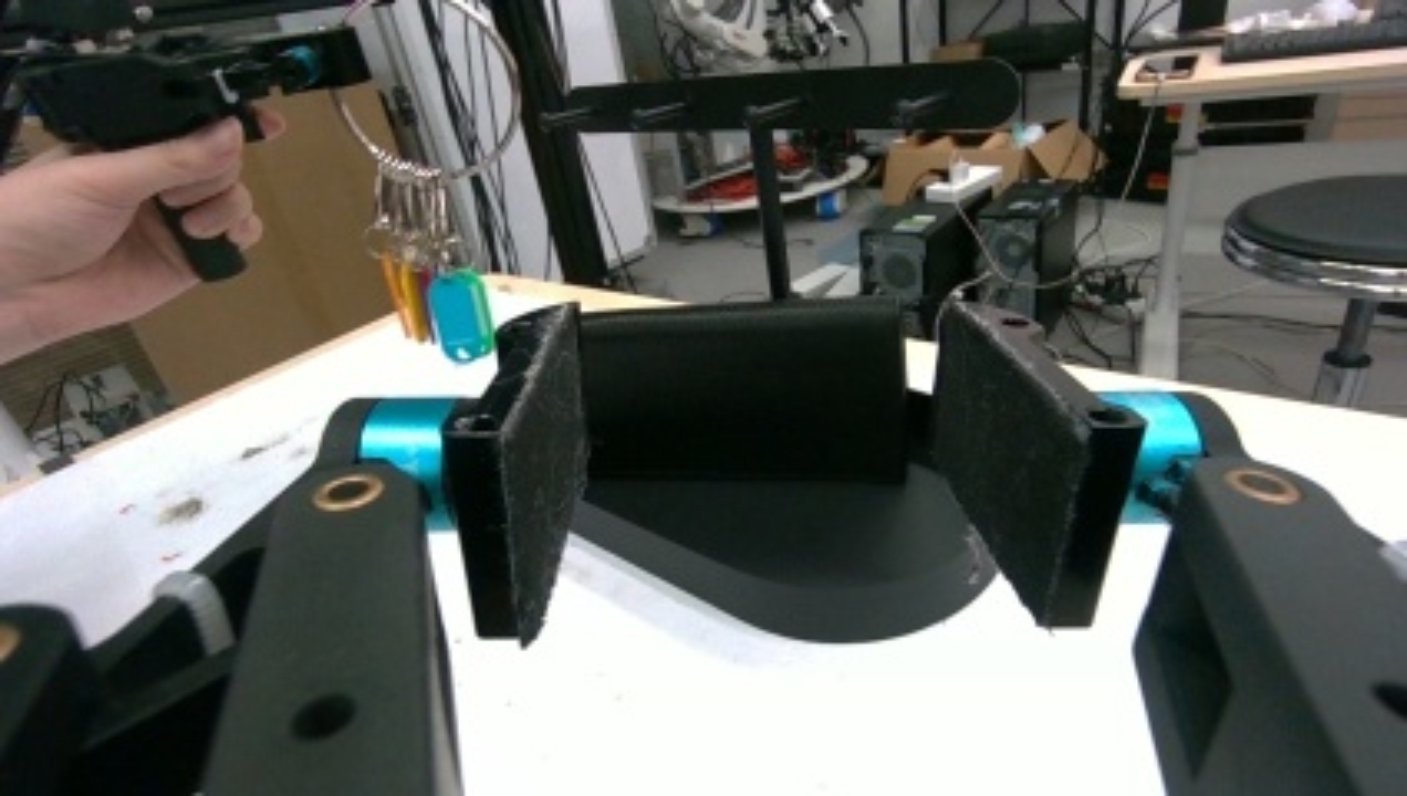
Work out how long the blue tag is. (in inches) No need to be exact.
2in end to end.
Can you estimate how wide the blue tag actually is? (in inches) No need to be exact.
Around 1in across.
